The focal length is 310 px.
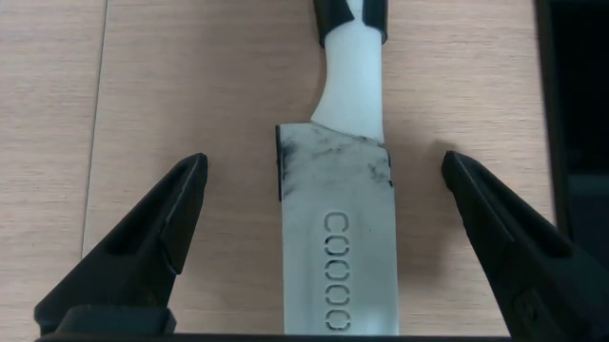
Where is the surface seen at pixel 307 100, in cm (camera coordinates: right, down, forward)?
(0.2, -3.3, 14.6)

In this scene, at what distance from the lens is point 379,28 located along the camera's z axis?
134mm

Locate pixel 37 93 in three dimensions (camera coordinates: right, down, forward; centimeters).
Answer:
(-13.0, -3.8, 15.1)

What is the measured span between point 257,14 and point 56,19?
10.4 cm

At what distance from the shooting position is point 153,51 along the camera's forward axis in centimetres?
15.3

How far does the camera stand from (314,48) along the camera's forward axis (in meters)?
0.15

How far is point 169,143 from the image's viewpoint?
14.5 cm

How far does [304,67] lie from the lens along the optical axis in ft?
0.49

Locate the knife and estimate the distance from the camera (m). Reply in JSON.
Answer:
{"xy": [335, 249], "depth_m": 0.118}

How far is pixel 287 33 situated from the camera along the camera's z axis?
153 mm

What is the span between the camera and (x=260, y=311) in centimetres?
13.1

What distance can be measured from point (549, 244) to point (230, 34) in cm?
15.2

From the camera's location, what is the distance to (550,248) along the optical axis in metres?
0.08

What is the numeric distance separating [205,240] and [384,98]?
105mm

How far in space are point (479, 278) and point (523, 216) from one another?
5.6cm
